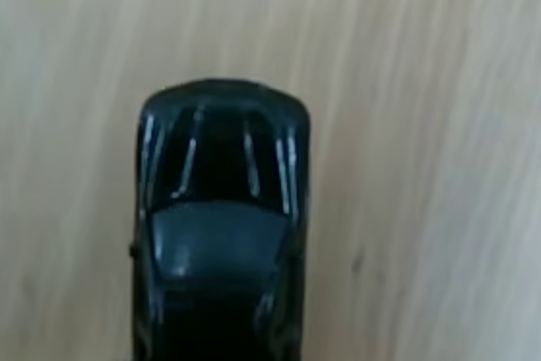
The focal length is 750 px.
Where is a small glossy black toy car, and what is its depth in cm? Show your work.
Position in the image: (218, 251)
Opposite edges: (135, 284), (303, 291)
Apparent span = sqrt((303 - 135)**2 + (291 - 284)**2) = 168 px
Physical span ~ 2.6 cm
Depth = focal length * physical span / apparent span = 750 * 2.6 / 168 = 11.6 cm
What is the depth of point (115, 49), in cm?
15.1
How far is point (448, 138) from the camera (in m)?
0.151
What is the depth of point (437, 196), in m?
0.150
